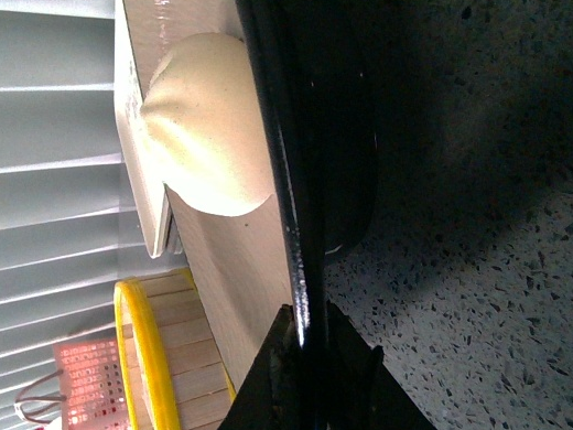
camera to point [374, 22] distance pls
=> Roughly 5.6 in
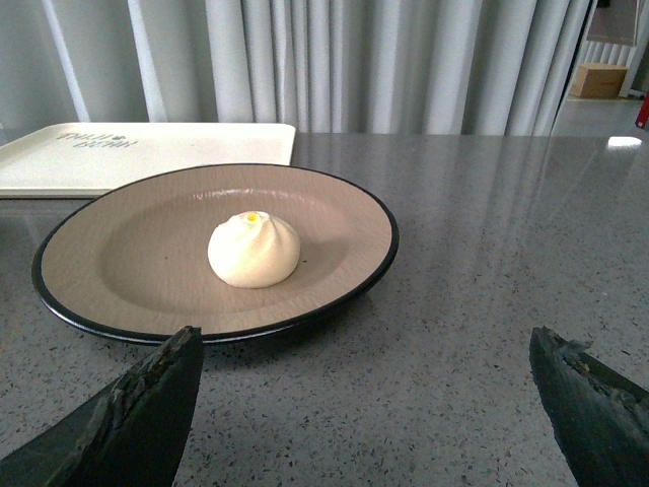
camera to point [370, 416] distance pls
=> Roughly 7.7 in
